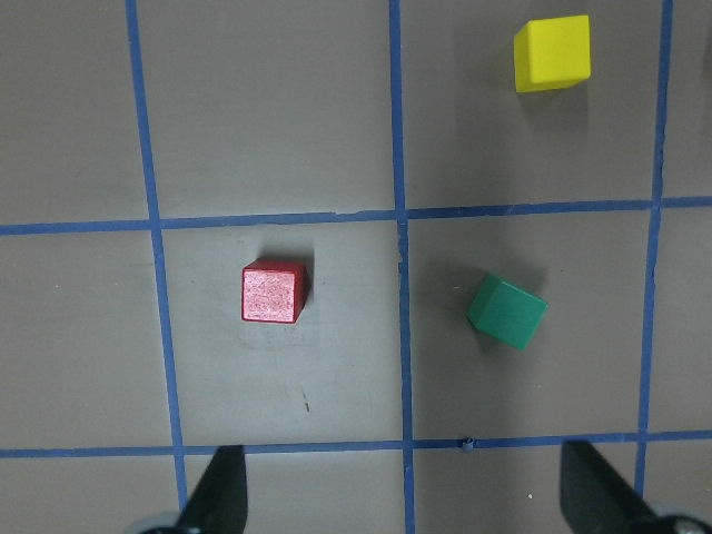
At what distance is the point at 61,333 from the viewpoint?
542 mm

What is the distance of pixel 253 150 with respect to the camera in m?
0.49

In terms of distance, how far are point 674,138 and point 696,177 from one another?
44 mm

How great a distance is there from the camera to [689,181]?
49.0cm

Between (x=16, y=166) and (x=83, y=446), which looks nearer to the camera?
(x=16, y=166)

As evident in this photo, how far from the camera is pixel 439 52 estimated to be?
0.47 meters

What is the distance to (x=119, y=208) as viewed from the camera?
507 mm

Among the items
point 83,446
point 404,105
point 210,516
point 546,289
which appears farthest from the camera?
point 83,446

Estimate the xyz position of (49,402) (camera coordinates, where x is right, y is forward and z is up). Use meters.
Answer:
(-0.342, 0.562, -0.148)

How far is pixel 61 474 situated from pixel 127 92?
42.6 cm

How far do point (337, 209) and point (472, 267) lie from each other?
0.473 ft

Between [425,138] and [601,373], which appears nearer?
[425,138]

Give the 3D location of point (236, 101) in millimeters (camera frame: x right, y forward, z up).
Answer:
(-119, 481, 151)

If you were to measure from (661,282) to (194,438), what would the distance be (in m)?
0.51

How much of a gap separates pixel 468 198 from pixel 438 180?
34 millimetres

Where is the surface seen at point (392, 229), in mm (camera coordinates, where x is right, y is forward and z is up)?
(26, 507, 35)

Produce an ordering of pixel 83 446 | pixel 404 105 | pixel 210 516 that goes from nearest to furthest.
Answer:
pixel 210 516
pixel 404 105
pixel 83 446

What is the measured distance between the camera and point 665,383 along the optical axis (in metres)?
0.54

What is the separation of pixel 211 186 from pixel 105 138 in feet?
0.36

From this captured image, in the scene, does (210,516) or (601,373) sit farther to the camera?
(601,373)

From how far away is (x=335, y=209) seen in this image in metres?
0.50

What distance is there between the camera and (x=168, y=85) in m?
0.48

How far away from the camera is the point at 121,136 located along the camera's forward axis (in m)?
0.49
